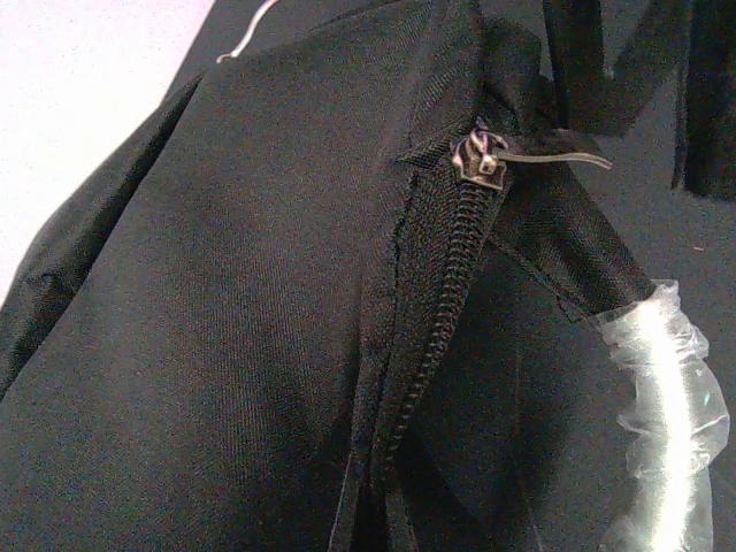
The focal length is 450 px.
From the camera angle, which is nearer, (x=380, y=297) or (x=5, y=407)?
(x=380, y=297)

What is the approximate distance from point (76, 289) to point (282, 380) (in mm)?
91

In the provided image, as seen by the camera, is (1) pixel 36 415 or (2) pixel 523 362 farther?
(2) pixel 523 362

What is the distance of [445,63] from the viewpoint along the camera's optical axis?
0.115 meters

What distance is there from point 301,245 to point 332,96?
5.5 cm

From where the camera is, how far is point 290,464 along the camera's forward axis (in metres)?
0.105

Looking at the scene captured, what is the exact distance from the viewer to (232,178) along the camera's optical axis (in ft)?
0.482

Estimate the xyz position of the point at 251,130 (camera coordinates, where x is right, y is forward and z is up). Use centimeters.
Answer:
(-4.0, 15.4, 5.1)

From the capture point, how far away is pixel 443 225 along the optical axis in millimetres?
91

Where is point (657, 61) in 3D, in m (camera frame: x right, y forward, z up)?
(0.166, 0.257, 0.125)

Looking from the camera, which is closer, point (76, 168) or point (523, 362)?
point (523, 362)

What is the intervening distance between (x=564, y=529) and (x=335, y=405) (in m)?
0.162

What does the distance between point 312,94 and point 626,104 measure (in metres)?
0.202

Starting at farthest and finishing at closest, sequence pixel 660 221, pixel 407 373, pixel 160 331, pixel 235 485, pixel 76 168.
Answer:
pixel 76 168 → pixel 660 221 → pixel 160 331 → pixel 235 485 → pixel 407 373

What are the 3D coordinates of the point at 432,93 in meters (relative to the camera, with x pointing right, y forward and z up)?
(0.016, 0.109, 0.045)

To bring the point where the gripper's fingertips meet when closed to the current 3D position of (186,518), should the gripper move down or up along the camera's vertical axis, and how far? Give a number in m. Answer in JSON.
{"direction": "down", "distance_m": 0.021}

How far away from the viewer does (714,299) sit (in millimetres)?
208

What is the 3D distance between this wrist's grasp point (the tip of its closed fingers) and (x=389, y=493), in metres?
0.035

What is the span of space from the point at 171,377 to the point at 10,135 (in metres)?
0.523

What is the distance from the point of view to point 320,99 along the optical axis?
14.9cm

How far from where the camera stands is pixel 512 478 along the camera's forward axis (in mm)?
223

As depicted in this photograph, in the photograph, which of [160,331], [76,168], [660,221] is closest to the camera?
[160,331]

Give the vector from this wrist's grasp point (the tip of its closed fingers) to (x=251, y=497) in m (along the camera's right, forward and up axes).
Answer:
(-0.027, 0.007, -0.017)

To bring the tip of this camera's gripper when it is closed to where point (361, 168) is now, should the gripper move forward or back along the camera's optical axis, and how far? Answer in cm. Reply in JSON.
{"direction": "forward", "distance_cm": 3.6}

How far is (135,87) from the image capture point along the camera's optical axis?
0.564 metres

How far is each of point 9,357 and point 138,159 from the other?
0.260 feet

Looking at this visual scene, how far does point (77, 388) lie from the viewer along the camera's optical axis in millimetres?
129
